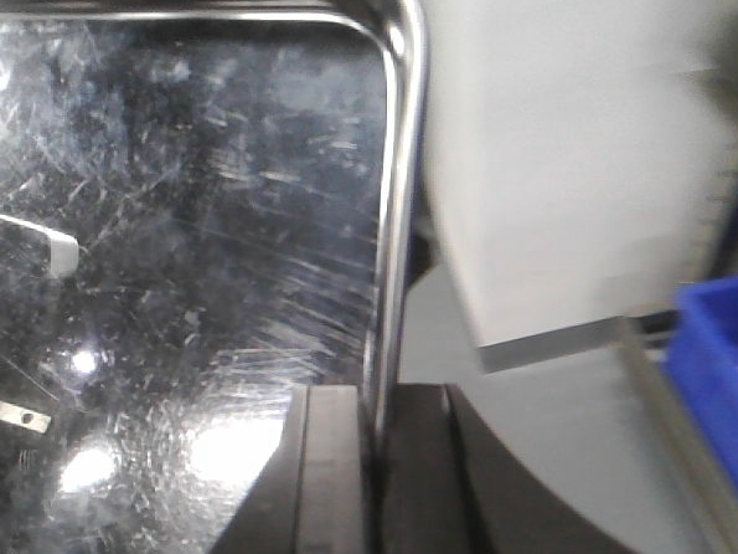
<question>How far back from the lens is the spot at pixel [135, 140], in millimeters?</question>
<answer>173 millimeters</answer>
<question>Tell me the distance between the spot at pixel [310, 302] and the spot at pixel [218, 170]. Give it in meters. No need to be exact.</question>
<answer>0.05 meters</answer>
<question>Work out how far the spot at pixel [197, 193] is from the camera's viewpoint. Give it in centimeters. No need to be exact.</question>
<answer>17 centimeters</answer>
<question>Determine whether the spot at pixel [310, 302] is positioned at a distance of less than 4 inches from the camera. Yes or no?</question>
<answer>no</answer>
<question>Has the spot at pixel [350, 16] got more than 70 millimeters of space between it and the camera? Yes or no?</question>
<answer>yes</answer>
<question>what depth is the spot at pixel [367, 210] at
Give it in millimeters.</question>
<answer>159 millimeters</answer>
